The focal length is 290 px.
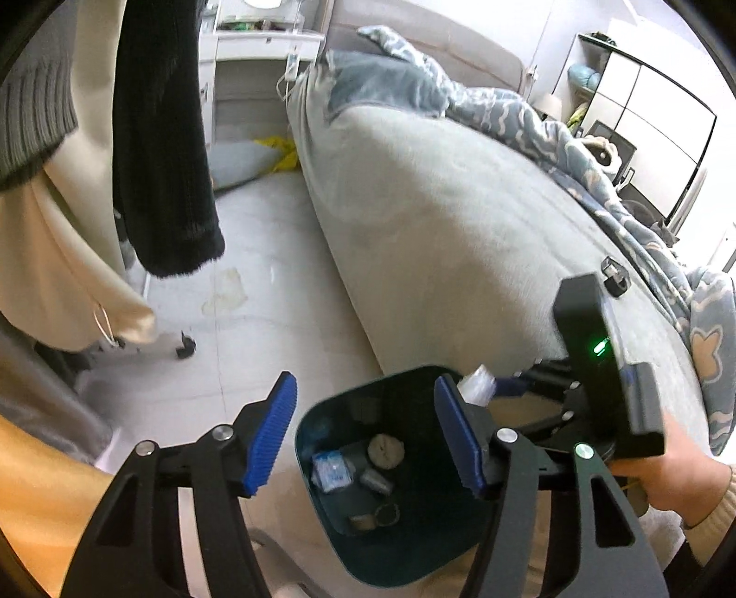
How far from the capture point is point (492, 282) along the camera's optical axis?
30.6 cm

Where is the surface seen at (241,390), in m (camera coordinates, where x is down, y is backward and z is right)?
(0.190, -0.531, -0.264)

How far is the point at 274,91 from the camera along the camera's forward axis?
1.208m

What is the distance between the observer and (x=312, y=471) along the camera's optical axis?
0.431 m

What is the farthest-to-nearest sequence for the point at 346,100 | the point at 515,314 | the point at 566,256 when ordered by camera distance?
1. the point at 346,100
2. the point at 566,256
3. the point at 515,314

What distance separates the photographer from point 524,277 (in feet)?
0.935

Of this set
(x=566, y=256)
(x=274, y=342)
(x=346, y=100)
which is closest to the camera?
(x=566, y=256)

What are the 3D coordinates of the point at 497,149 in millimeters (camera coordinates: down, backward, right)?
(-449, -703, 388)

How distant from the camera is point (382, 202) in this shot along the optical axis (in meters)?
0.505

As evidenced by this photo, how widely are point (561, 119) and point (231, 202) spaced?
2.840 metres

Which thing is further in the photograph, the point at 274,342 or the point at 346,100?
the point at 346,100

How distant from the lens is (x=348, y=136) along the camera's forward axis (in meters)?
0.645

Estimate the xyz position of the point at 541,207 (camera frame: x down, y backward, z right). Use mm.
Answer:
(-164, -420, 308)

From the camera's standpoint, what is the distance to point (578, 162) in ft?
2.053

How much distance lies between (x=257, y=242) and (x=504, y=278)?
0.744 m

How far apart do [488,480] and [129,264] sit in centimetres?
79.8

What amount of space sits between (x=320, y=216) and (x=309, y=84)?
0.667m

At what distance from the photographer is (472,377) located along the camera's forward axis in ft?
0.754

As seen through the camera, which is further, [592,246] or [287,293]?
[287,293]

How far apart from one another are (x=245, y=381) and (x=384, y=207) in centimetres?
44.9

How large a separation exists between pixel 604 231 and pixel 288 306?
86.0cm

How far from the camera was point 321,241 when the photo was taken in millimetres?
898

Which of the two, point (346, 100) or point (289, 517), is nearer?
point (289, 517)
